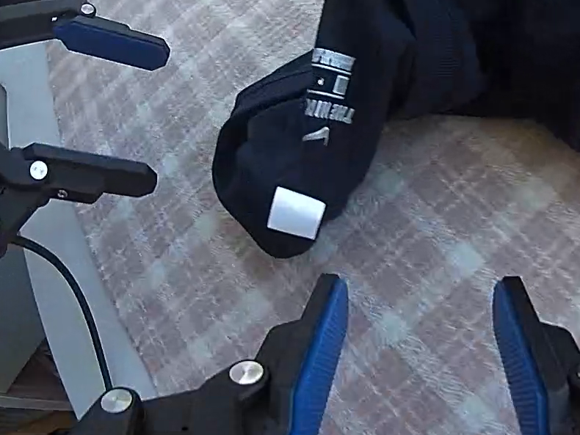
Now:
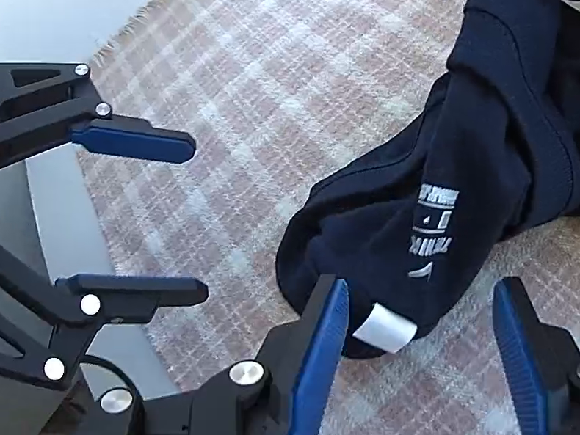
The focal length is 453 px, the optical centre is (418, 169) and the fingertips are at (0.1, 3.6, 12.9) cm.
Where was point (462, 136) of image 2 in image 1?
[351, 2]
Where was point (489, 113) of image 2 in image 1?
out of view
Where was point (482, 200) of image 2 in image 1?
[372, 66]
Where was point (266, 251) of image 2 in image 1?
[196, 153]
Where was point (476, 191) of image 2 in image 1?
[366, 57]
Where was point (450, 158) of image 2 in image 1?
[340, 22]
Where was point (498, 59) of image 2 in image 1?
out of view
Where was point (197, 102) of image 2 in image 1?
[157, 28]
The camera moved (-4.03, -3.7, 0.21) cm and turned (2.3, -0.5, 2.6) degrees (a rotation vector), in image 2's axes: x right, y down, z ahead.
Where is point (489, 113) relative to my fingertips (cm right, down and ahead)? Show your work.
Same point in image 1: out of view, so can't triangulate
Depth ≈ 14.3 cm
Right of the camera = (x − centre x) × depth / focal length = (489 − 418) × 14.3 / 453 = 2.2 cm
Down from the camera = (y − centre y) × depth / focal length = (113 − 169) × 14.3 / 453 = -1.8 cm
Offset = (right, down, depth) − fingertips = (2.2, -1.8, 14.3) − (0.1, 3.6, 12.9) = (2.1, -5.4, 1.4) cm
Would closing now pinch that exact spot? no
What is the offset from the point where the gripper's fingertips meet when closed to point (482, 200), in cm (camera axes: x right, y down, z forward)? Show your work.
Same point in image 1: (372, 66)
Lens distortion: small
Without the rotation = (372, 66) rotated by (-2.3, 0.5, -2.6) degrees = (372, 87)
Parallax in y = 87 − 200 = -113 px
Pixels from centre = 87 − 169 = -82 px
Depth = (focal length × move down − pixels from centre × move ahead) / parallax = (453 × (-3.7) − (-82) × 0.21) / (-113) = (-1676.1 − (-17.22)) / (-113) = -1658.88 / (-113) = 14.7 cm
Right of the camera = (x − centre x) × depth / focal length = (482 − 418) × 14.7 / 453 = 2.1 cm
Down from the camera = (y − centre y) × depth / focal length = (200 − 169) × 14.7 / 453 = 1.0 cm
Offset = (right, down, depth) − fingertips = (2.1, 1.0, 14.7) − (0.1, 3.6, 12.9) = (2.0, -2.6, 1.8) cm
Would closing now pinch that exact spot? no
